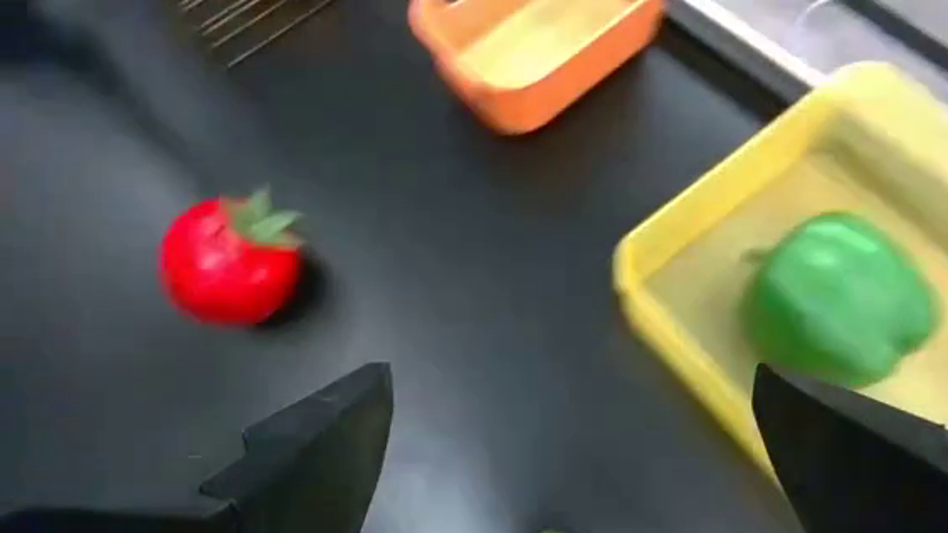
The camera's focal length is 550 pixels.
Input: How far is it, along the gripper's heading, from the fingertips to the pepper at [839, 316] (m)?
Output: 0.128
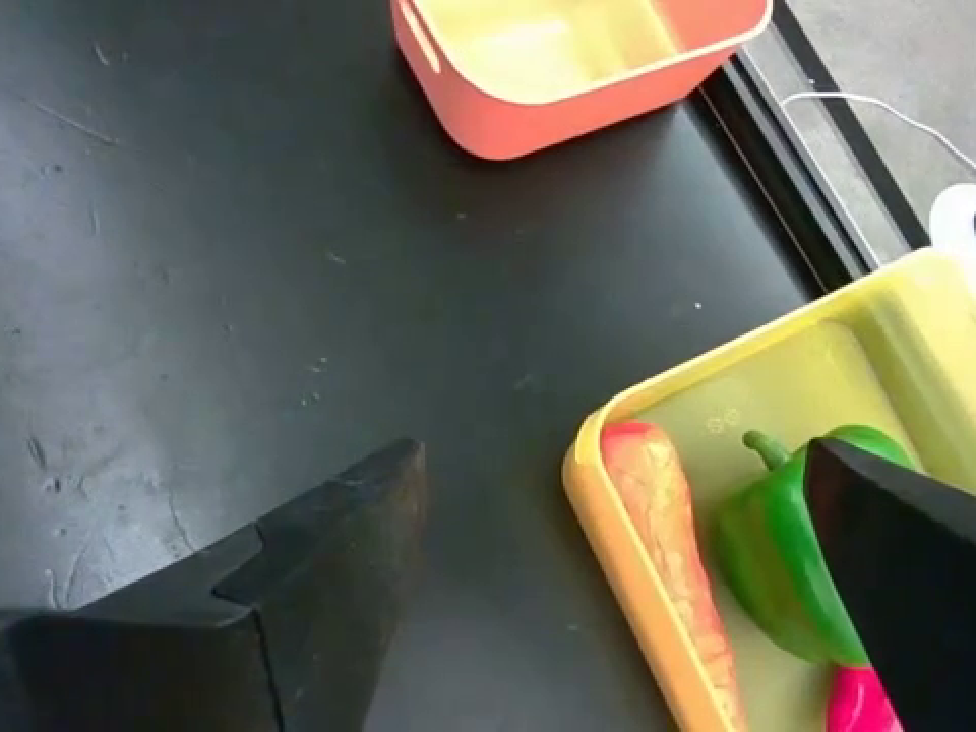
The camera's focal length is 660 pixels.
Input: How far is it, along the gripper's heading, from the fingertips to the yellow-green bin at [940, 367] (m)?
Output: 0.180
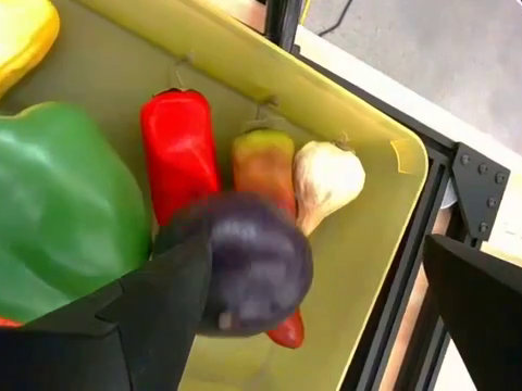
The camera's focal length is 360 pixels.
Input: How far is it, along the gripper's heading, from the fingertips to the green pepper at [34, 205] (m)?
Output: 0.013
